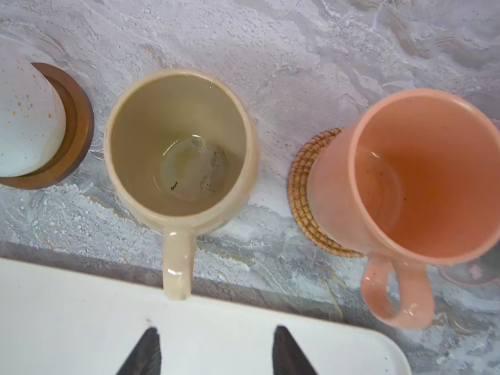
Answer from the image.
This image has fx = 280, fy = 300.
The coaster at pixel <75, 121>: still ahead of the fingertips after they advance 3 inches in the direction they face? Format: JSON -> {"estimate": true}
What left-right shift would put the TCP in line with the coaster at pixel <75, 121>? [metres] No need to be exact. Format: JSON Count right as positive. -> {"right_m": -0.12}
